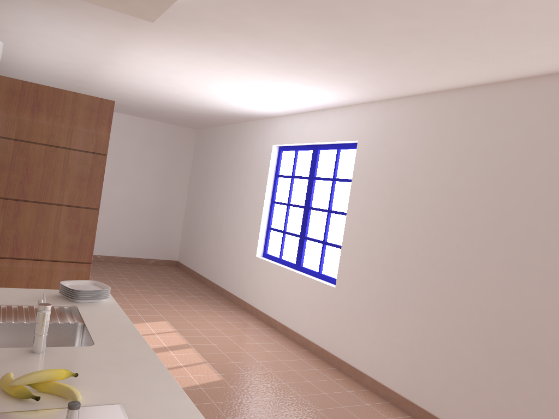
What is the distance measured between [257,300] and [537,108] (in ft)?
12.8

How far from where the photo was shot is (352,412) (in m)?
3.56

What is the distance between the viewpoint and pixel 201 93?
17.4 feet

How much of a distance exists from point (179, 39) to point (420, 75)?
5.69ft

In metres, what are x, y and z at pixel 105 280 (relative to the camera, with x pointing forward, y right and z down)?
(6.73, -2.43, 0.98)

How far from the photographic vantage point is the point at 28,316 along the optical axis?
214 cm

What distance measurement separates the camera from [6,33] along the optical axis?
13.2 feet

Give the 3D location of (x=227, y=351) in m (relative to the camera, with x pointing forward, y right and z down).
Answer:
(4.51, -0.49, 1.32)

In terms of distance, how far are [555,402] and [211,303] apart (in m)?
4.30

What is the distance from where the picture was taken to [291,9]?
262 centimetres

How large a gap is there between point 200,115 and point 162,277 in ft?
8.40

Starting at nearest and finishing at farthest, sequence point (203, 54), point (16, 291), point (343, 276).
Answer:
point (16, 291) → point (203, 54) → point (343, 276)

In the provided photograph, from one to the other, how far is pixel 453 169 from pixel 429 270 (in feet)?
2.55

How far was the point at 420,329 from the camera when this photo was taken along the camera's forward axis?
3698 mm

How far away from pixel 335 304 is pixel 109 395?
3.35 meters

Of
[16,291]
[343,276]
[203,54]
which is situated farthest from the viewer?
[343,276]

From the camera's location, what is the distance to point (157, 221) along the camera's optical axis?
8.53 metres

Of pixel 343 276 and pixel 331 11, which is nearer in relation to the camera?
pixel 331 11

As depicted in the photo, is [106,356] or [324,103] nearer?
[106,356]

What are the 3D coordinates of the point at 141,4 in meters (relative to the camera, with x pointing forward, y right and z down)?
(2.50, -0.72, -1.06)

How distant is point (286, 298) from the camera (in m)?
5.41

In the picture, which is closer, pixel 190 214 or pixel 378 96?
pixel 378 96

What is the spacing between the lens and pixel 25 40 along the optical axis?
164 inches
